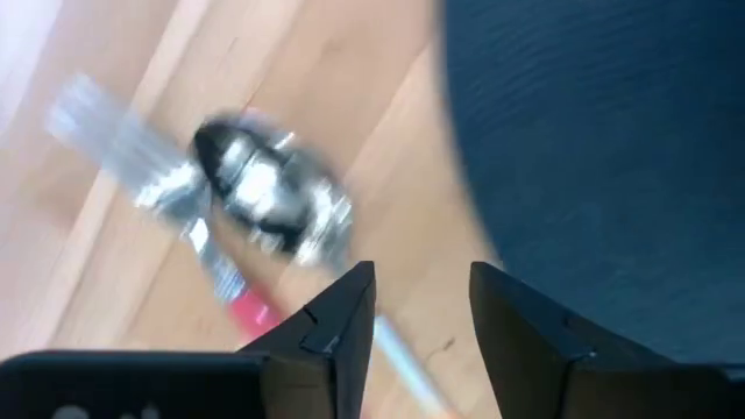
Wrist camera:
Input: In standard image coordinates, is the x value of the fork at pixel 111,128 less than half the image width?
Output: Yes
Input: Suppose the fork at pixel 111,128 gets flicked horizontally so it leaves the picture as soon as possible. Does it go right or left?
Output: Left
